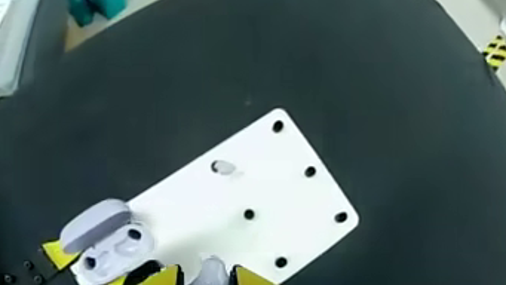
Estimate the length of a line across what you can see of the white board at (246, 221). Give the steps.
True size: about 15.9 cm
Edge pixels: (204, 155), (284, 280)
Size in the image = sqrt((284 - 204)^2 + (280 - 155)^2) = 148 px
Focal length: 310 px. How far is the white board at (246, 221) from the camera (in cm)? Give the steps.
Distance from the camera = focal length * true size / size in the image = 310 * 15.9 / 148 = 33.3 cm
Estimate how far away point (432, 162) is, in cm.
32.9
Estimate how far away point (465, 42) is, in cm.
37.5
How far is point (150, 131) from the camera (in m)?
0.36
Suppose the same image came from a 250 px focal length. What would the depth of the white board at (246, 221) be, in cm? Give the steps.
Distance from the camera = focal length * true size / size in the image = 250 * 15.9 / 148 = 26.9 cm
